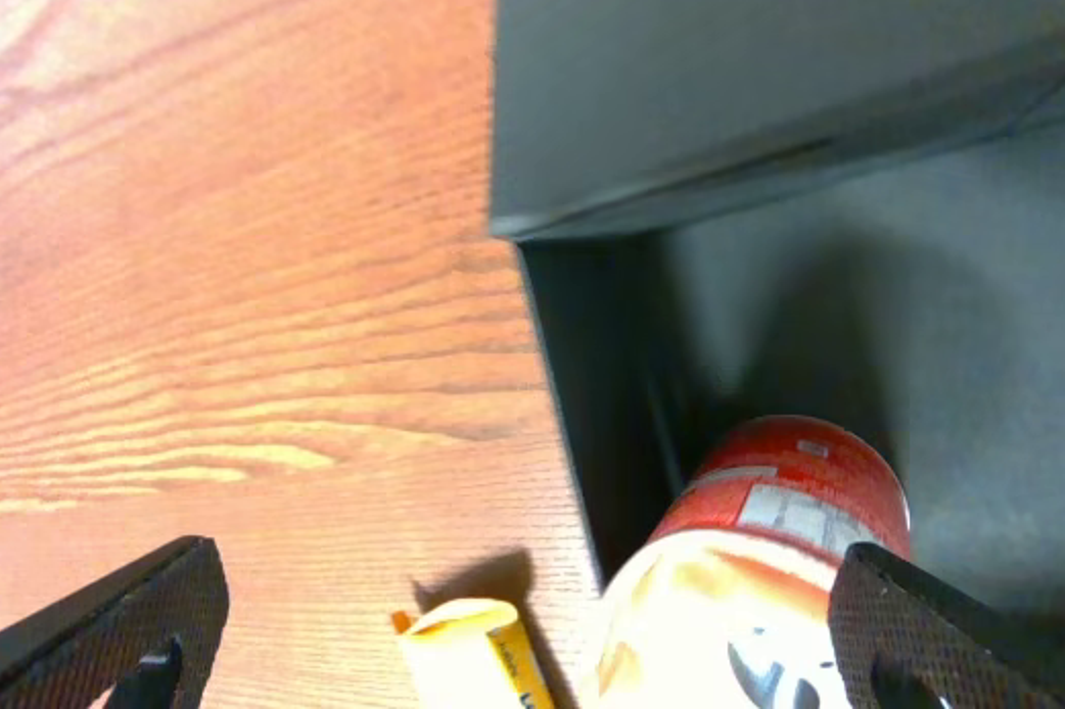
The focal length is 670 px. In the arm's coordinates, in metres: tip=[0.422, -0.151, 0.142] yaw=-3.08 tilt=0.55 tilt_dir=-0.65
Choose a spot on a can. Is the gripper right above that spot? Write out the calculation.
Can: pixel (714, 634)
Going straight down, the gripper lands at: (703, 397)
Offset right in the picture ≈ 0.021 m
Offset up in the picture ≈ -0.027 m
Picture right, in the arm's axes = (cos(yaw), sin(yaw)) = (cos(-3.08), sin(-3.08)) = (-0.998, -0.062)
Picture up, in the arm's axes = (-sin(yaw), cos(yaw)) = (0.062, -0.998)
Move = offset right * picture right + offset up * picture up = 0.021 * (-0.998, -0.062) + (-0.027) * (0.062, -0.998) = (-0.023, 0.026) m
New position = tip + move = (0.422, -0.151) + (-0.023, 0.026) = (0.399, -0.125) m
Distance to move = sqrt((-0.023)^2 + 0.026^2) = 0.035 m
Lined up (within 0.02 m)? 0.035 >= 0.02, so no
